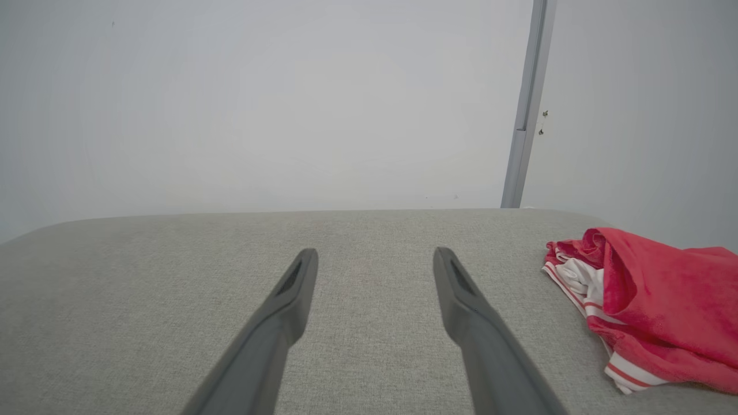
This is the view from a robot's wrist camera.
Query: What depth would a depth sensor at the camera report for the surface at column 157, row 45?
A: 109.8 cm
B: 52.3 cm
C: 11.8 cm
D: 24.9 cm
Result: B
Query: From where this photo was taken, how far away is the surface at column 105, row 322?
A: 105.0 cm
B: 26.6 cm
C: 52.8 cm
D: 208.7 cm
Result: B
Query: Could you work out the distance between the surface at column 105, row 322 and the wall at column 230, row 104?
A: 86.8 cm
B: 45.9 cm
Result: B
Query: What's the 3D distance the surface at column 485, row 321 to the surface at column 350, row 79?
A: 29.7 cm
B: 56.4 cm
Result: B
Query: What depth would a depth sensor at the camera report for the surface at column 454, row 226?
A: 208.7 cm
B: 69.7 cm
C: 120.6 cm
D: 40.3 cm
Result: D
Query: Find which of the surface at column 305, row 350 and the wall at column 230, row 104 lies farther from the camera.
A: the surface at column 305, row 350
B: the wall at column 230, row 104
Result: B
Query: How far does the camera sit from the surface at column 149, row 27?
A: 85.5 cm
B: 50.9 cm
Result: B
